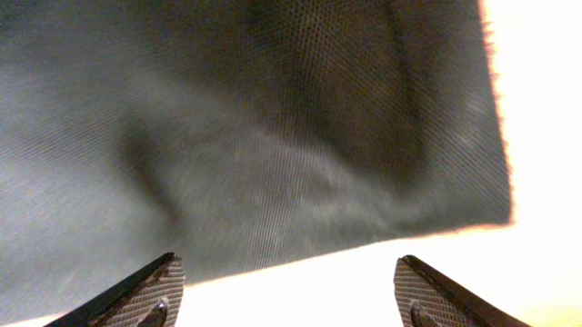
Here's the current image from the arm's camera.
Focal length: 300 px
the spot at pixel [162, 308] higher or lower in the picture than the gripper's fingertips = lower
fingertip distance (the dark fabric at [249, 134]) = 2 inches
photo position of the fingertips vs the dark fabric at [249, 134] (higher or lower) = lower
